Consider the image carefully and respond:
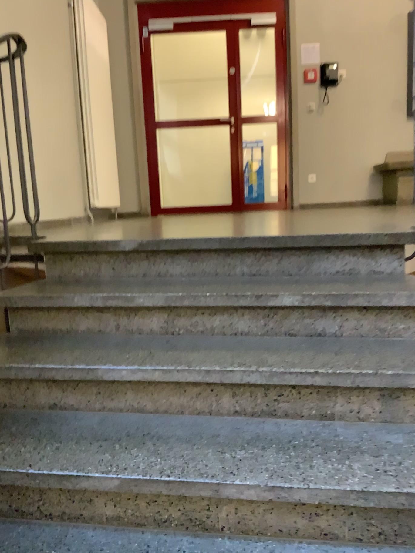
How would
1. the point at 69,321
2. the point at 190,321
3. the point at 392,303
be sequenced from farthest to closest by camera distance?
the point at 69,321
the point at 190,321
the point at 392,303

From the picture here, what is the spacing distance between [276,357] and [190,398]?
0.30 meters

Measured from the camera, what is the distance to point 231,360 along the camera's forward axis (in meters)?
1.54

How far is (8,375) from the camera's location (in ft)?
5.34

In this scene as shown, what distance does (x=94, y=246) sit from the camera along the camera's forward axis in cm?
220

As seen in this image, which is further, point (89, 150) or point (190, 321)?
point (89, 150)

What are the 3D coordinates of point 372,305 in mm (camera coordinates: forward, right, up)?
(1634, 549, -97)

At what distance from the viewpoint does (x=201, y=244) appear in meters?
2.13

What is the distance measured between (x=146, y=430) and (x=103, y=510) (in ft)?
0.77

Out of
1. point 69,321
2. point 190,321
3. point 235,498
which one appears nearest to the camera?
point 235,498

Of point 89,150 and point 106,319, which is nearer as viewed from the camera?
point 106,319

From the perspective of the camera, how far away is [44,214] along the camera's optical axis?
360 centimetres

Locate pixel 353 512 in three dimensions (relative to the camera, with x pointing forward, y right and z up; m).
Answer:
(1.17, 0.35, -0.56)

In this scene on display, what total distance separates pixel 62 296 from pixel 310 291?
928 millimetres

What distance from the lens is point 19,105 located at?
2.20 metres

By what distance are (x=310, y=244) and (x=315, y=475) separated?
3.39 ft

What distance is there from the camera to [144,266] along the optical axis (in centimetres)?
202

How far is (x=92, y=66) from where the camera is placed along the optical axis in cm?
450

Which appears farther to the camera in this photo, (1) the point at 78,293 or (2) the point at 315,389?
(1) the point at 78,293

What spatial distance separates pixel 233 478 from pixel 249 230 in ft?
5.25

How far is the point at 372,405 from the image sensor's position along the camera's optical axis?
1401 mm

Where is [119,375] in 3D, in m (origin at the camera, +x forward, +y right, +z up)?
(1.52, -0.27, -0.31)

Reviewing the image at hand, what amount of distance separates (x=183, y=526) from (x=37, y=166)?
2.83 metres
